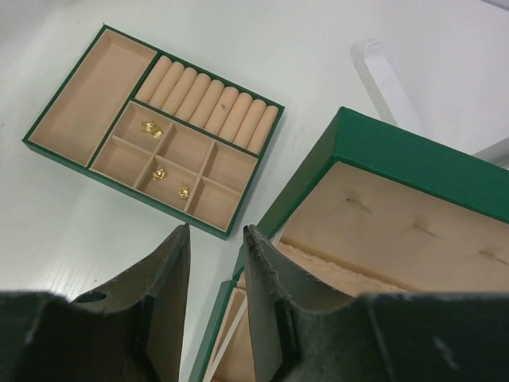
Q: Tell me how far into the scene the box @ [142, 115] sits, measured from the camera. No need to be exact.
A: 36 centimetres
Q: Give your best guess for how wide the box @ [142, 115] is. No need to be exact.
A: 22 centimetres
